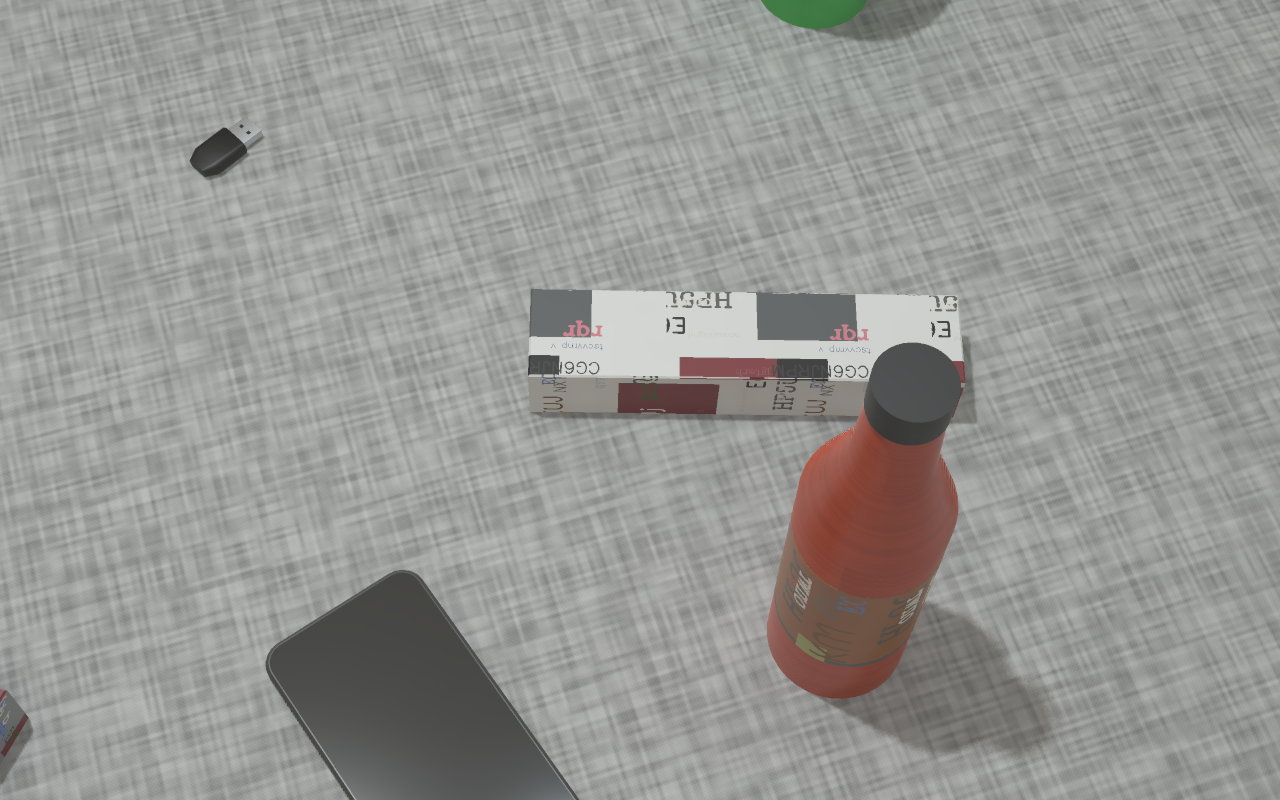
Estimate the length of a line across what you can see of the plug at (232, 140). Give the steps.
Real size ≈ 3.7 cm
Edge pixels: (196, 169), (255, 124)
Apparent size = sqrt((255 - 196)^2 + (169 - 124)^2) = 74 px
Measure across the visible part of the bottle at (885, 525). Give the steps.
Real size ≈ 5.8 cm
Edge pixels: (797, 490), (945, 549)
Apparent size = sqrt((945 - 797)^2 + (549 - 490)^2) = 159 px
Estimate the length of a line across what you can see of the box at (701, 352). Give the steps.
Real size ≈ 19.3 cm
Edge pixels: (529, 350), (962, 356)
Apparent size = sqrt((962 - 529)^2 + (356 - 350)^2) = 433 px
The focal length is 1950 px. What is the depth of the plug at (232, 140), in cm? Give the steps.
Distance from the camera = focal length * real size / apparent size = 1950 * 3.7 / 74 = 97.5 cm
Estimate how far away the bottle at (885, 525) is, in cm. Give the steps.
Distance from the camera = focal length * real size / apparent size = 1950 * 5.8 / 159 = 71.1 cm
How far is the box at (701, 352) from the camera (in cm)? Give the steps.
Distance from the camera = focal length * real size / apparent size = 1950 * 19.3 / 433 = 86.9 cm
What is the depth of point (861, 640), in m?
0.77
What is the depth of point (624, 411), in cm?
89.2
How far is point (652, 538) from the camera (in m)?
0.87
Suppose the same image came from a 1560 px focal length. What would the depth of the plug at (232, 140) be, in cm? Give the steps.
Distance from the camera = focal length * real size / apparent size = 1560 * 3.7 / 74 = 78.0 cm
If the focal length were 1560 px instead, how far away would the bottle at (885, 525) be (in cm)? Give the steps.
Distance from the camera = focal length * real size / apparent size = 1560 * 5.8 / 159 = 56.9 cm
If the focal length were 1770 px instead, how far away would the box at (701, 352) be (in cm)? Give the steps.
Distance from the camera = focal length * real size / apparent size = 1770 * 19.3 / 433 = 78.9 cm
